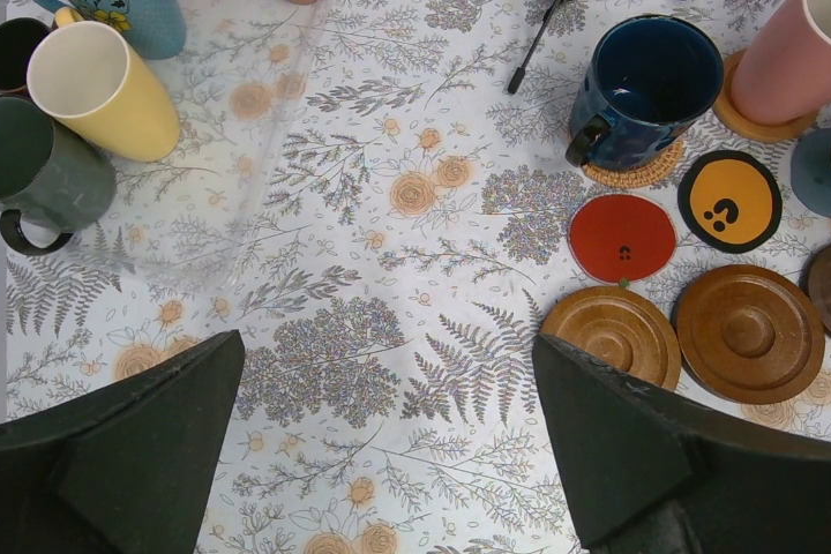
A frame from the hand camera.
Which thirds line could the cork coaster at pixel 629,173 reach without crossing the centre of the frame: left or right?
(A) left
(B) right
(B)
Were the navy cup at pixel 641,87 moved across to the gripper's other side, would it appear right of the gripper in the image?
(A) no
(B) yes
(A)
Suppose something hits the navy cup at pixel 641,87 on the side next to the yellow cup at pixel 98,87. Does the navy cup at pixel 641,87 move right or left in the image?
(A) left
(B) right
(B)
